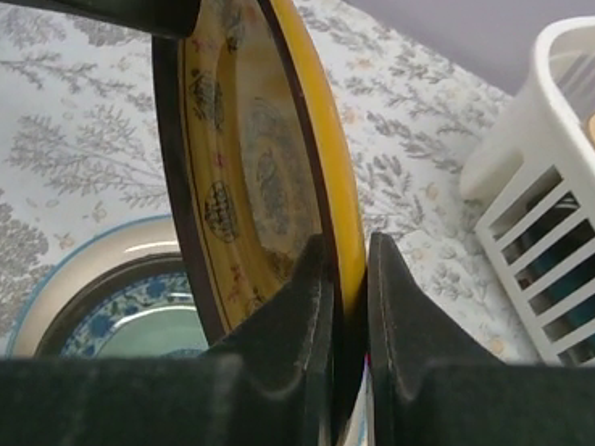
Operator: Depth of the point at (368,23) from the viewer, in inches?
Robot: 24.9
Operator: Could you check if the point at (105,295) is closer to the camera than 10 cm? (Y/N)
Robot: N.
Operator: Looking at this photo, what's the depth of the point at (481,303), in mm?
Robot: 505
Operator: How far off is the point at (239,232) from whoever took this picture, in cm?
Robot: 20.8
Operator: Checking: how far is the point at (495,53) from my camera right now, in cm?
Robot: 65.0
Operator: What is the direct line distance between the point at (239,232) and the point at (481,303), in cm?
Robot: 34.6
